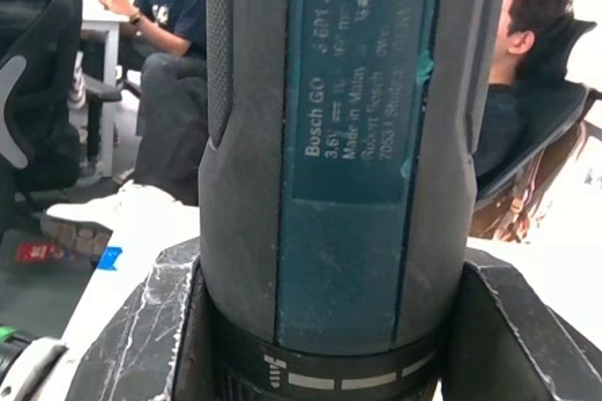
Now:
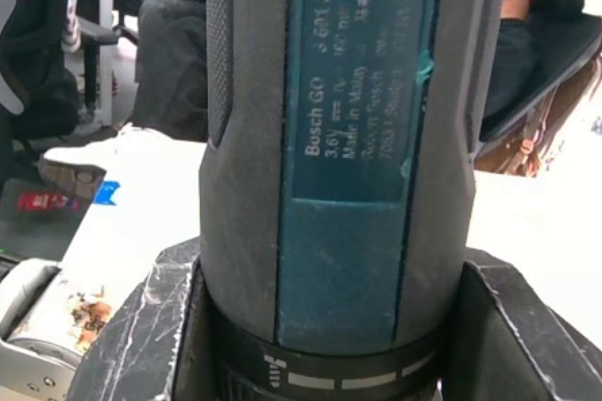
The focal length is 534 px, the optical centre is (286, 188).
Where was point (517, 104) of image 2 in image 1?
[507, 165]
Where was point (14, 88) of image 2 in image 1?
[19, 143]
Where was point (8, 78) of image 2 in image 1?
[14, 134]
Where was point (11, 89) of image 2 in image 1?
[16, 144]
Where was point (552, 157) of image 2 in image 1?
[542, 215]
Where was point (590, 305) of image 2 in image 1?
hidden
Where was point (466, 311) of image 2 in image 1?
on the gripper
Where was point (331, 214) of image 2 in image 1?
moved
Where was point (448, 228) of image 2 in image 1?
on the gripper
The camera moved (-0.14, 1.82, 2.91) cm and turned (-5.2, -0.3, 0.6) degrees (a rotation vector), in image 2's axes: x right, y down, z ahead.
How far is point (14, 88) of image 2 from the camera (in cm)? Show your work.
Match in image 1: (19, 143)
Lens distortion: small
Corrected for the turn = (19, 143) rotated by (5.2, 0.3, -0.6) degrees = (19, 97)
Parallax in y = 97 - 88 = 9 px, too small to triangulate
Depth ~ 122.6 cm
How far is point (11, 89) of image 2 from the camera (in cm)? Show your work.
Match in image 1: (16, 144)
Lens distortion: small
Corrected for the turn = (16, 144) rotated by (5.2, 0.3, -0.6) degrees = (16, 98)
Parallax in y = 98 - 89 = 9 px, too small to triangulate
Depth ~ 121.8 cm
